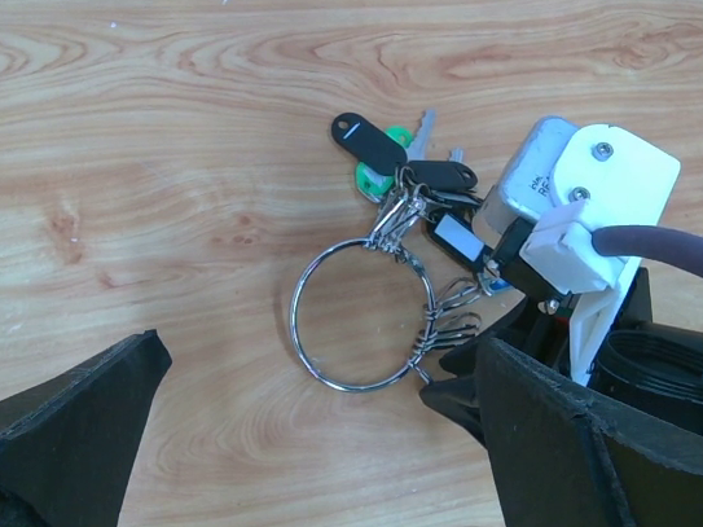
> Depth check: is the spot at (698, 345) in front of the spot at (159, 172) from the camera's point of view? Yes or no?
Yes.
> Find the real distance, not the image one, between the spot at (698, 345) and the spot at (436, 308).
I get 5.7 in.
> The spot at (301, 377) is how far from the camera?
The depth is 11.8 in.
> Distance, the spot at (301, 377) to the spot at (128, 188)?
~5.3 in
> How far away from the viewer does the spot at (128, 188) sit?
I'd say 11.3 in.
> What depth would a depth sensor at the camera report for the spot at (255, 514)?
11.1 in or so.
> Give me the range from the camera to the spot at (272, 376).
The camera is 11.6 in from the spot at (272, 376).
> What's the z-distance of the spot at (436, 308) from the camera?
I'd estimate 12.7 in.
